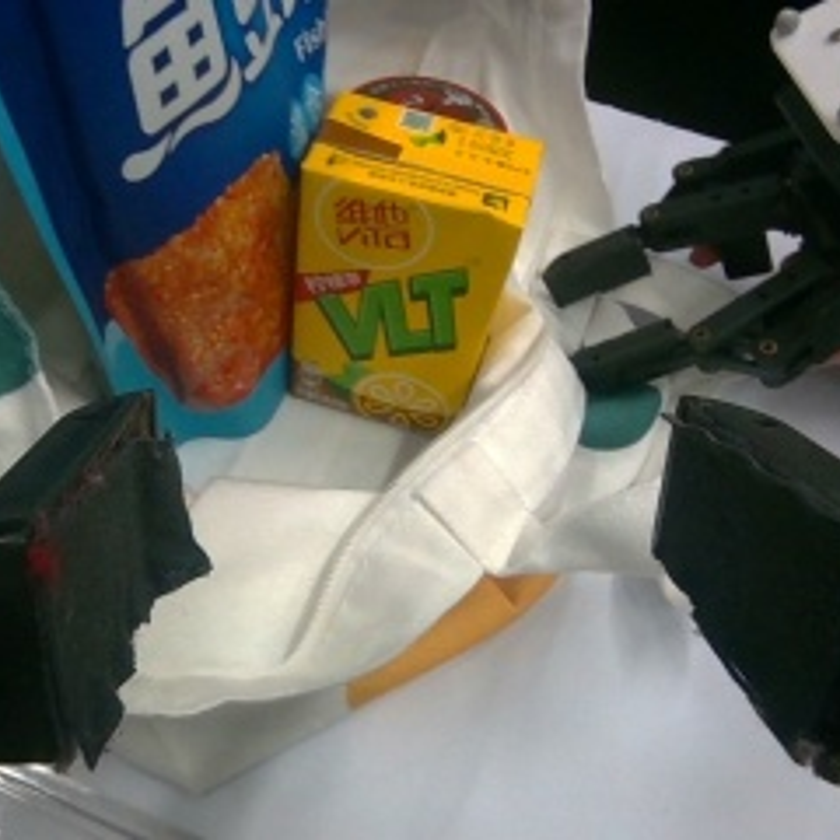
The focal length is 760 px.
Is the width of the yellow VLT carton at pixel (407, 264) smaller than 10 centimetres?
yes
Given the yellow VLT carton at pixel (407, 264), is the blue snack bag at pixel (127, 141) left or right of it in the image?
left
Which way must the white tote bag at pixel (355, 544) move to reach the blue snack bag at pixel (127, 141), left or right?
left
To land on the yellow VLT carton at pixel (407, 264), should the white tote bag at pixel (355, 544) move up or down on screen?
up
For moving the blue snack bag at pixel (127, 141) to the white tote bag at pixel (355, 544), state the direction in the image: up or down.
down
